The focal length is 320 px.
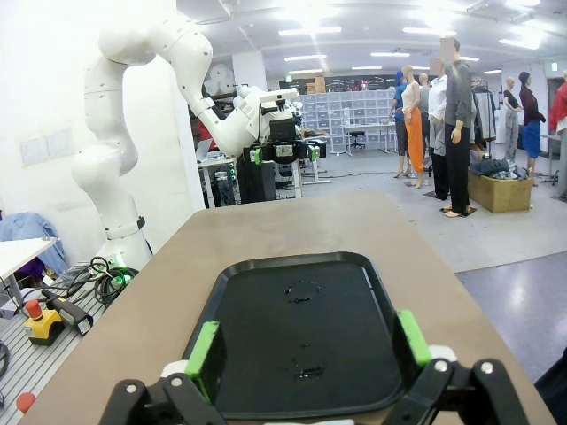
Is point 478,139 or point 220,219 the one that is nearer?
point 220,219

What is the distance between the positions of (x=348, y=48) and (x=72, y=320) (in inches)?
232.44

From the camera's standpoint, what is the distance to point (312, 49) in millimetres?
5186

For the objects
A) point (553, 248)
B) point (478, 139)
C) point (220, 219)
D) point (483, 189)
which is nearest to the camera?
point (220, 219)

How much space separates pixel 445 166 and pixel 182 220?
9.653ft

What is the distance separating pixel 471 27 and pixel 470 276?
15.021ft

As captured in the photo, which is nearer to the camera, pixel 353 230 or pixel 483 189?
pixel 353 230

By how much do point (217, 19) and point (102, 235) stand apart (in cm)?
326.9

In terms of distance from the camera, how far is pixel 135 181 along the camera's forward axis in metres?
1.855

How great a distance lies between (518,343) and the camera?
1.249 meters

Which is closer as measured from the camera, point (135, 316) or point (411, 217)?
point (135, 316)

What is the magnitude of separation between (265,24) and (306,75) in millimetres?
1349

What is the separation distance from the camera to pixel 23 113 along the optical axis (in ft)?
5.765

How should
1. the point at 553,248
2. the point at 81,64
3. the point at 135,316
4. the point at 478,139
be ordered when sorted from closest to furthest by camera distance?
the point at 135,316 < the point at 81,64 < the point at 553,248 < the point at 478,139

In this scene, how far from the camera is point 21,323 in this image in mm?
647

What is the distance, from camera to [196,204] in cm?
196.2

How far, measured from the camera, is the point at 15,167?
191.4cm

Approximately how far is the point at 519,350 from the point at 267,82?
548.3 cm

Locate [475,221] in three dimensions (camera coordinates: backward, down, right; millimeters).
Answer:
(-2723, -10, 1911)

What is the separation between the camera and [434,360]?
0.090 meters

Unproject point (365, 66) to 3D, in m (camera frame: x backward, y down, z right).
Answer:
(-5.265, -2.836, 1.598)

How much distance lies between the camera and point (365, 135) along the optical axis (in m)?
5.741

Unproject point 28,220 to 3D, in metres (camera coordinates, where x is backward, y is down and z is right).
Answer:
(-1.934, -0.021, -1.881)
